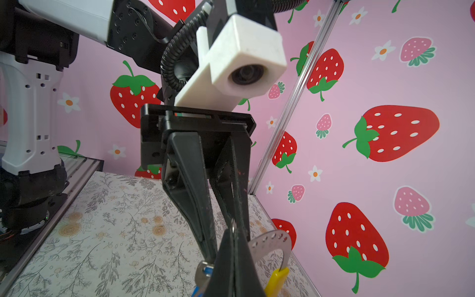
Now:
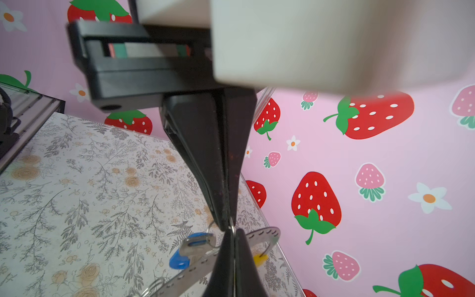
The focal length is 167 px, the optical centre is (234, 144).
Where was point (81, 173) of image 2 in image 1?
[114, 226]
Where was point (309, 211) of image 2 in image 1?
[348, 249]
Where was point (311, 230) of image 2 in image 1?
[355, 274]
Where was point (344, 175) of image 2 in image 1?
[380, 202]
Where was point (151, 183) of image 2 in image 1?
[176, 230]
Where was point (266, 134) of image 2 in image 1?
[286, 167]
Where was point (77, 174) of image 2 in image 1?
[111, 226]
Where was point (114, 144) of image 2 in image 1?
[143, 194]
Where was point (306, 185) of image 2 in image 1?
[339, 218]
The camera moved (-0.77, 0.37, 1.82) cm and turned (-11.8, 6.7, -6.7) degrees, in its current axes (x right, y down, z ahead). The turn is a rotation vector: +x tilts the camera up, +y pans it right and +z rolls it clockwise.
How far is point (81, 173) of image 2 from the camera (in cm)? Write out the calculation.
Same point in image 1: (114, 226)
Lens distortion: small, but non-square pixels can throw off triangulation
Depth ≈ 42.0 cm
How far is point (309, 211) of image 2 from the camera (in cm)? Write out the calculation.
Same point in image 1: (348, 249)
Lens distortion: small, but non-square pixels can throw off triangulation
Depth ≈ 58.2 cm
